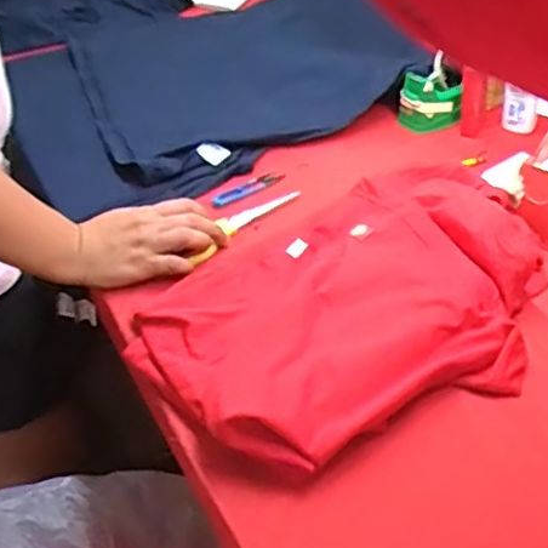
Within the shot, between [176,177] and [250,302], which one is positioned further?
[176,177]

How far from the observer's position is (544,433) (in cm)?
61.1

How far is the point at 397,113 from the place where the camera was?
97.9 centimetres

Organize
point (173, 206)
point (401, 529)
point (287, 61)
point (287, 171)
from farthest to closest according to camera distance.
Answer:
point (287, 61)
point (287, 171)
point (173, 206)
point (401, 529)

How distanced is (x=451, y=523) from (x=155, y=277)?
0.380 metres

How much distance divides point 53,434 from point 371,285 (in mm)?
554

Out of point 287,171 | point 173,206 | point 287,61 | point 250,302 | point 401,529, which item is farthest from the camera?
point 287,61

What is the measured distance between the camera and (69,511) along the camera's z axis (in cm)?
77.4

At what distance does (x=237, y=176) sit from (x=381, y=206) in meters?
0.211

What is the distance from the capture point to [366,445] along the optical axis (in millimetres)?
605

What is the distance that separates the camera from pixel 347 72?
1155 mm

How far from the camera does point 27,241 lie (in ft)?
2.887

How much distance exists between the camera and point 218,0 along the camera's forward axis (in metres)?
1.446

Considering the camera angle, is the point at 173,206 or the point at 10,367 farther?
the point at 10,367

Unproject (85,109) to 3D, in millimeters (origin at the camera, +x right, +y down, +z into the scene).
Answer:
(-263, -230, 1034)

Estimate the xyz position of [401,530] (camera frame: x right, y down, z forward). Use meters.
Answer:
(0.098, 0.195, 0.566)

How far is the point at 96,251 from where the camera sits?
30.38 inches

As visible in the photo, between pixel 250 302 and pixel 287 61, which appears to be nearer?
pixel 250 302

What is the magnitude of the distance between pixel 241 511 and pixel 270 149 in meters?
0.526

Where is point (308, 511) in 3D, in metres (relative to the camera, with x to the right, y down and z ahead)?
(0.027, 0.182, 0.576)

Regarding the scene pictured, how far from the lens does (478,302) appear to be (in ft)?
2.190

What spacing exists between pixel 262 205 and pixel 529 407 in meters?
0.392

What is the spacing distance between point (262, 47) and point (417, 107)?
35.4cm
